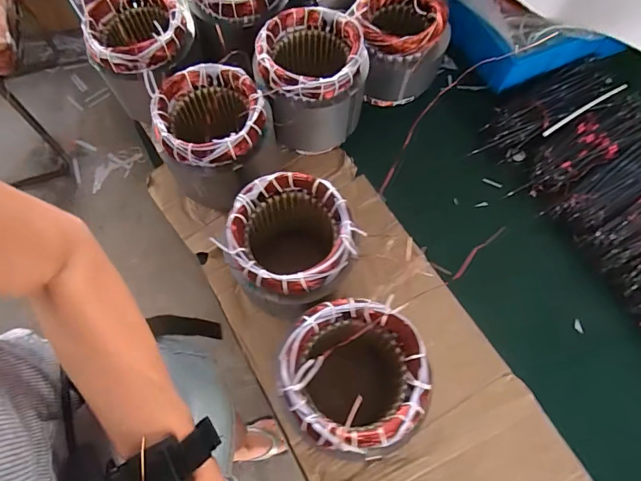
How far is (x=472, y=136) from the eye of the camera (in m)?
0.68

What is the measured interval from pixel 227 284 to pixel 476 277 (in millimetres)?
341

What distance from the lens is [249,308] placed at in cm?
59.8

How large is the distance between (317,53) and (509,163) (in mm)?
334

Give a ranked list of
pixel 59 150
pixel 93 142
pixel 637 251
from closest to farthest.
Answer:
pixel 637 251
pixel 59 150
pixel 93 142

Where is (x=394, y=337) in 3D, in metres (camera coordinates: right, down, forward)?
(0.075, 0.101, 0.454)

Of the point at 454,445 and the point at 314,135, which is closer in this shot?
the point at 454,445

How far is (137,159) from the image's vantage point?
144.1 centimetres

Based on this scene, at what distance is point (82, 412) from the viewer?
31.5 centimetres

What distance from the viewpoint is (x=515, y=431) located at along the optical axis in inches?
21.50

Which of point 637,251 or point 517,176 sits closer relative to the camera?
point 637,251

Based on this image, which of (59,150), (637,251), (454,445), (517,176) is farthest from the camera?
(59,150)

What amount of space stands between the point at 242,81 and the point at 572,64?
53.3 centimetres

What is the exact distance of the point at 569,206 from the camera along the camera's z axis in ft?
2.07

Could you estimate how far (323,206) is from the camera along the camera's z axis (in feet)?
1.68

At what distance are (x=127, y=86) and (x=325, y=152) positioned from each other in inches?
11.98

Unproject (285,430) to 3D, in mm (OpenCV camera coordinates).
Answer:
(-46, 238, 537)

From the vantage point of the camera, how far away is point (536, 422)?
0.55 m

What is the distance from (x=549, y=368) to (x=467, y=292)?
13.8 cm

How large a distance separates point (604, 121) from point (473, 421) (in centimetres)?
47.8

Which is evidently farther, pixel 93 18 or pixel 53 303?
pixel 93 18

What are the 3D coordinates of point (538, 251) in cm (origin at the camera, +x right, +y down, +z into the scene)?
(29.9, 1.5, 61.9)

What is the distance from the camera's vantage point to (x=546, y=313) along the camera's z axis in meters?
0.60
